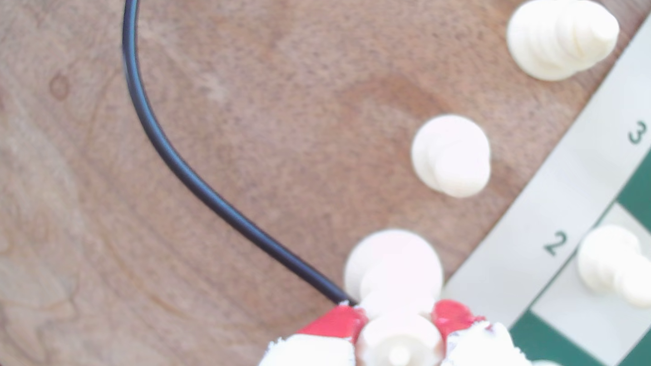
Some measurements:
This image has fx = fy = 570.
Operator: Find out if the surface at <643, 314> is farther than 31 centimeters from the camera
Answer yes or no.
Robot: No.
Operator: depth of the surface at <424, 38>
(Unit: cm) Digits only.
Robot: 12.9
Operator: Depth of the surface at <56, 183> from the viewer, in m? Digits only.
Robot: 0.151
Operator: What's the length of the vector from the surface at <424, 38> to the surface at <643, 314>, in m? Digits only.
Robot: 0.099
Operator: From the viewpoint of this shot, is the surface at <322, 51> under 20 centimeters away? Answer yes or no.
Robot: Yes.
